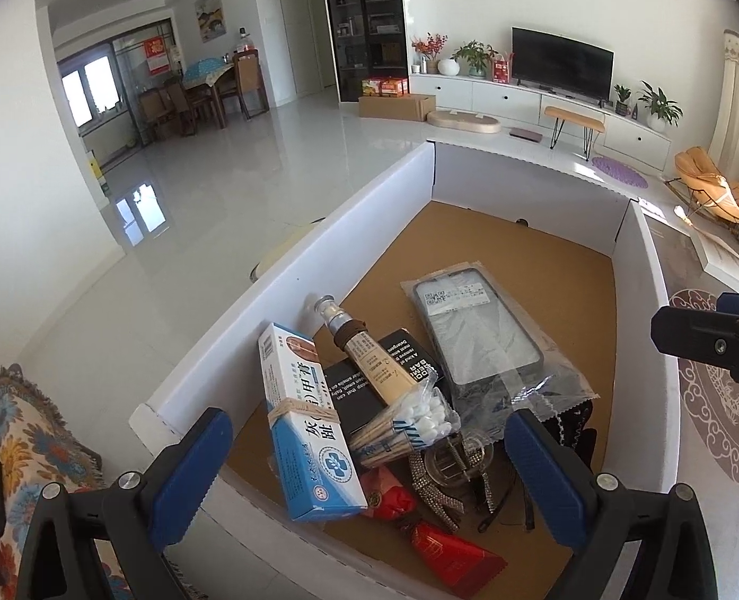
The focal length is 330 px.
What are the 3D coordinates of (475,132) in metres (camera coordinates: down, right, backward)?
(-1.354, 0.846, -2.287)

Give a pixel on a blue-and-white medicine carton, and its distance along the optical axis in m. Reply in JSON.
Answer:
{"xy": [305, 427], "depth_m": 0.183}

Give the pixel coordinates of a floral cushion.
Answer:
[29, 427]

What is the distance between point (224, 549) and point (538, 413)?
820 millimetres

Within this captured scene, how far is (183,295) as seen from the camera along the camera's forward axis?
51.60 inches

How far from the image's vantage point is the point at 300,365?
22.9 centimetres

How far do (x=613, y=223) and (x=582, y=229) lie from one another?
4.9 centimetres

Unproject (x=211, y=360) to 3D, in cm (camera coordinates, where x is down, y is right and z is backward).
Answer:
(4.2, -11.2, -21.0)

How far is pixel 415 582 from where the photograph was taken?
0.518ft

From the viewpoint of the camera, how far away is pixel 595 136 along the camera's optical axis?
197.7 centimetres

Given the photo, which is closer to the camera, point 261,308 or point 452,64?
point 261,308

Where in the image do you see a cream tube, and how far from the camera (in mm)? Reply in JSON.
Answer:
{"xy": [368, 358], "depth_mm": 251}

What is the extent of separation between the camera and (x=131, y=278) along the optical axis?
1448 millimetres

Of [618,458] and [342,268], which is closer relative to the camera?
[618,458]

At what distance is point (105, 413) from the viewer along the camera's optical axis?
0.90 m

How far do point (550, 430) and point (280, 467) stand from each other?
6.90 inches

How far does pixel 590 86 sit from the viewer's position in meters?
1.82

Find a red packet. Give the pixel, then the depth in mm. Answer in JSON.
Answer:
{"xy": [454, 555], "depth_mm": 161}

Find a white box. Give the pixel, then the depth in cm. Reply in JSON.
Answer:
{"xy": [289, 268], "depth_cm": 26.0}

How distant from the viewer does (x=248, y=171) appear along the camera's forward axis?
2172 millimetres

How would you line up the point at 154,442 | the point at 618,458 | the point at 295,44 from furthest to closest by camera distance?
the point at 295,44
the point at 618,458
the point at 154,442

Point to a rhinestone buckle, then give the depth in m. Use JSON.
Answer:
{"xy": [448, 464], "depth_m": 0.195}

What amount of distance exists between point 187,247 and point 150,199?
110.2 centimetres
